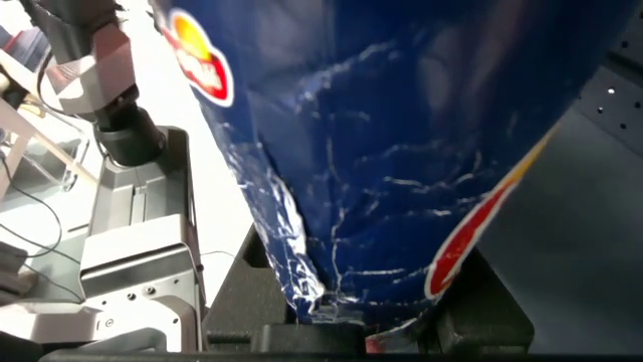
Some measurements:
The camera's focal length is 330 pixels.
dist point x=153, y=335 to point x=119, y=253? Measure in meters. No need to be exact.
It's about 0.12 meters.
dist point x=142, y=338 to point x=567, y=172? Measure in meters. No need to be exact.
It's about 0.47 meters.
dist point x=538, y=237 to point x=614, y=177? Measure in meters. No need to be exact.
It's about 0.09 meters.
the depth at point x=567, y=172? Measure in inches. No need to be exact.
Roughly 11 inches from the viewpoint.
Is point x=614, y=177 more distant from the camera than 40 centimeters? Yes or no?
no
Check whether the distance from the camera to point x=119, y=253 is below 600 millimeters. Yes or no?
yes
